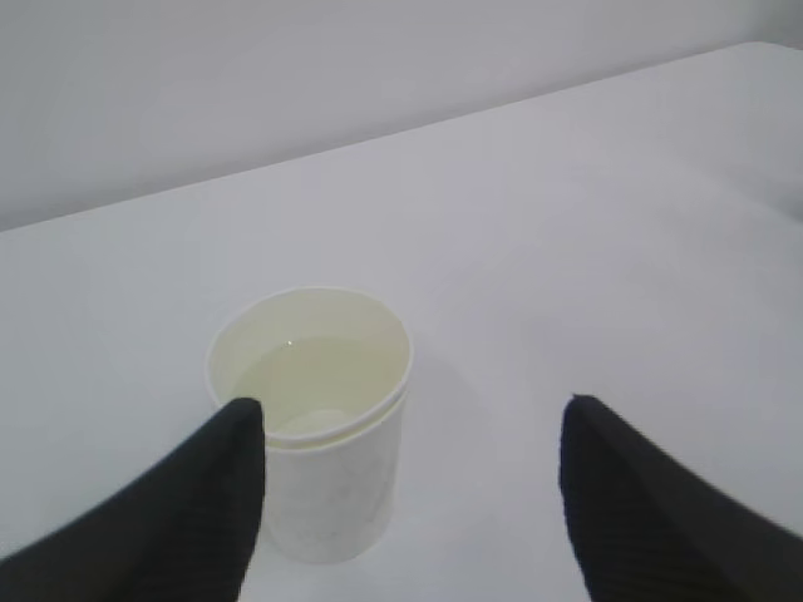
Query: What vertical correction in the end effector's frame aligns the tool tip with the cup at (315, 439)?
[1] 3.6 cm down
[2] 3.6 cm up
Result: [1] 3.6 cm down
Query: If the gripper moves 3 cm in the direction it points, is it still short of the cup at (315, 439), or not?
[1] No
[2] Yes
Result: [2] Yes
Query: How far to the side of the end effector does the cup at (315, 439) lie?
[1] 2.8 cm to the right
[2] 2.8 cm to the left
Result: [2] 2.8 cm to the left
